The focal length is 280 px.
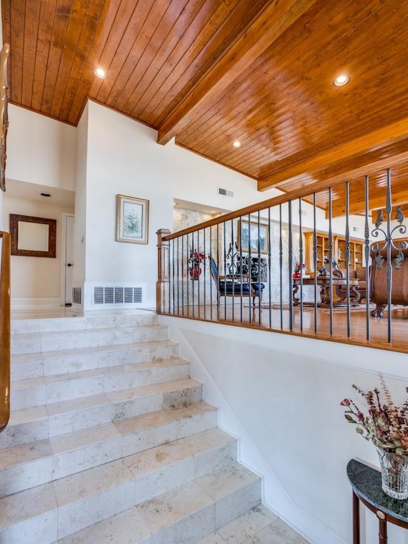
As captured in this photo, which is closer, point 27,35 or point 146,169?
point 27,35

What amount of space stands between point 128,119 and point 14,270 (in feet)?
11.3

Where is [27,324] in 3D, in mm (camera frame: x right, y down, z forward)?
(-1705, 506, 2727)

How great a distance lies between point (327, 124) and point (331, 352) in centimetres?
438

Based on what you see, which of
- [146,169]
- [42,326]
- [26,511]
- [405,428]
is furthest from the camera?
[146,169]

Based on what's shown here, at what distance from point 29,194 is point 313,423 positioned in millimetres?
5596

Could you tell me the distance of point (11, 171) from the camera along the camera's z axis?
433 centimetres

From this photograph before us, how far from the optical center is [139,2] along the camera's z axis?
2.77 meters

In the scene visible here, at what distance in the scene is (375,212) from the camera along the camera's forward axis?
24.7 ft

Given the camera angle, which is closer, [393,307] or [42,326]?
[42,326]

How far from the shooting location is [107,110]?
4.50 metres

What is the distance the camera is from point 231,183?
6336 mm

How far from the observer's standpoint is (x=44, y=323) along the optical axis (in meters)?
2.79

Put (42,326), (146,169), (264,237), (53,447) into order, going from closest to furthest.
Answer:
1. (53,447)
2. (42,326)
3. (146,169)
4. (264,237)

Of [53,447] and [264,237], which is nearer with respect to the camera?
[53,447]

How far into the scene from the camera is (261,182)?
6.77 meters

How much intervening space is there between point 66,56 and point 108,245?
246 centimetres

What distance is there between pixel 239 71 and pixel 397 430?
3600 millimetres

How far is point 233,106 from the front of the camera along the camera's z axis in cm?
433

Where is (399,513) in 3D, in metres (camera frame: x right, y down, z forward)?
(0.77, 0.95, 1.11)

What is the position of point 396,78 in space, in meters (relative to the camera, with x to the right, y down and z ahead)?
(2.44, -2.45, 3.58)

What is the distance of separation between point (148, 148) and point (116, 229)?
5.16ft

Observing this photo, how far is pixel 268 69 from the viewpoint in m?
3.57
